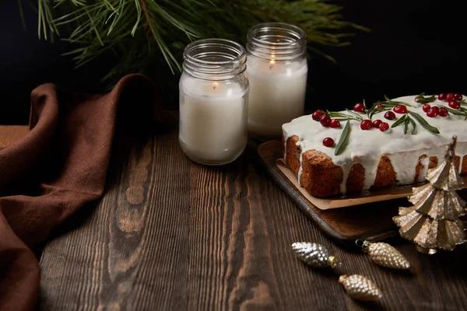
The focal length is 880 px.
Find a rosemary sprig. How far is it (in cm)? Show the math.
Position in the image: (345, 116)
Edges: (324, 113), (363, 118)
Span in the image = sqrt((363 - 324)^2 + (118 - 113)^2) = 39 px
True span: about 4.0 cm
Depth = focal length * true span / span in the image = 880 * 4.0 / 39 = 90.3 cm
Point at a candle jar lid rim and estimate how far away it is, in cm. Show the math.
Position in the image: (215, 57)
Edges: (183, 56), (246, 57)
Span in the image = sqrt((246 - 183)^2 + (57 - 56)^2) = 63 px
True span: about 6.8 cm
Depth = focal length * true span / span in the image = 880 * 6.8 / 63 = 95.0 cm
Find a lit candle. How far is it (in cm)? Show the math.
Position in the image: (275, 77)
Edges: (270, 138), (279, 22)
Span in the image = sqrt((279 - 270)^2 + (138 - 22)^2) = 116 px
True span: about 13.0 cm
Depth = focal length * true span / span in the image = 880 * 13.0 / 116 = 98.6 cm
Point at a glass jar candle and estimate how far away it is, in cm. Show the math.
Position in the image: (214, 101)
Edges: (212, 163), (214, 39)
Span in the image = sqrt((214 - 212)^2 + (163 - 39)^2) = 124 px
True span: about 13.4 cm
Depth = focal length * true span / span in the image = 880 * 13.4 / 124 = 95.1 cm
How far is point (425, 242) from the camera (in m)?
0.823
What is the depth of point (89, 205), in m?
0.898
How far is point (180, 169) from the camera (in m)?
0.965
